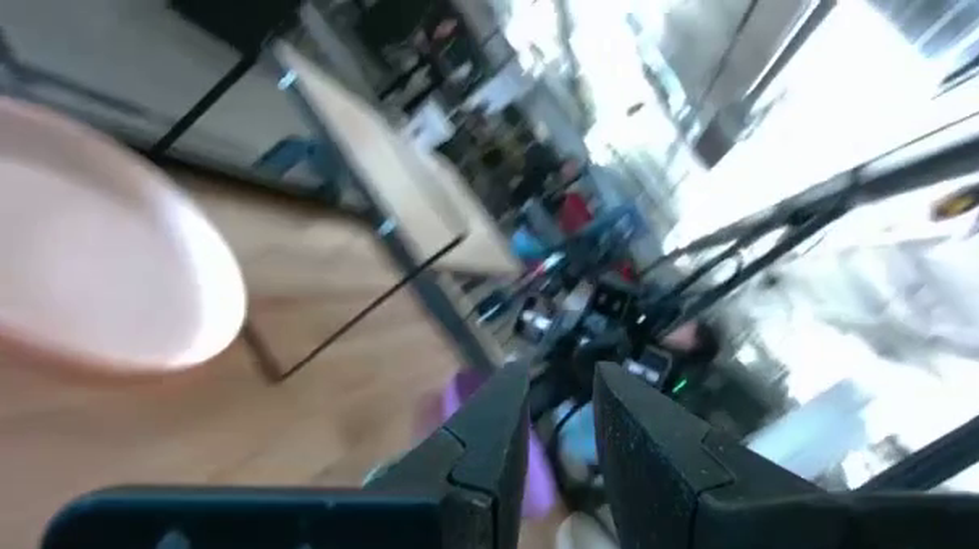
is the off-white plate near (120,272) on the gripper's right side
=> No.
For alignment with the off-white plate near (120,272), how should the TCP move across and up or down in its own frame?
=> Left 0.260 m / down 0.041 m.
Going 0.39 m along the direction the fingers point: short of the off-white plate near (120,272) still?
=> No.
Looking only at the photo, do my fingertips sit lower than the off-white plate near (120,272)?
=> Yes.
